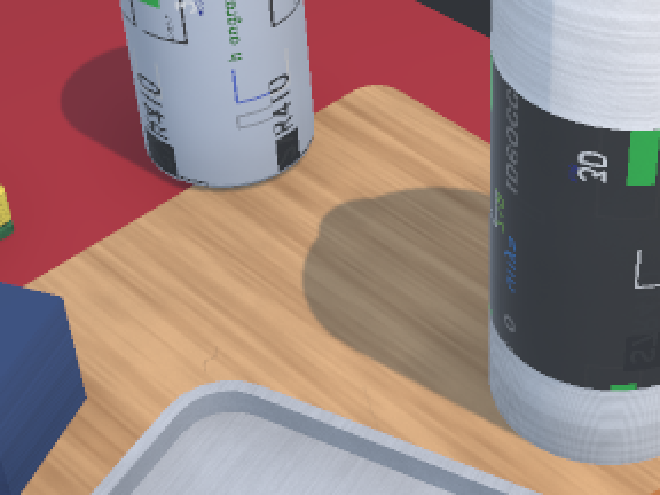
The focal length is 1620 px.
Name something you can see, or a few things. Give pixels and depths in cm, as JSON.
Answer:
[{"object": "can", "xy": [216, 33], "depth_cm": 65.4}]

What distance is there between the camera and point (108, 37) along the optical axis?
80.3 centimetres

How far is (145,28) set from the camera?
66.4cm

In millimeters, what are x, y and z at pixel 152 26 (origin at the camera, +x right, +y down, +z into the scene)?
(-69, -88, 660)

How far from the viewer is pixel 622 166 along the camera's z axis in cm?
49.0

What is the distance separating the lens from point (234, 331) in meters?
0.648

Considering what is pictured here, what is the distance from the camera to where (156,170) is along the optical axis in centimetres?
72.6

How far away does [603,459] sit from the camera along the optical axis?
1.910 feet

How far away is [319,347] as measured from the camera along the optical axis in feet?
2.095

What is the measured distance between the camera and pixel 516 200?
1.724ft

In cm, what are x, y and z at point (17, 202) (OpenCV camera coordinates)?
(-13.1, -1.9, 71.6)
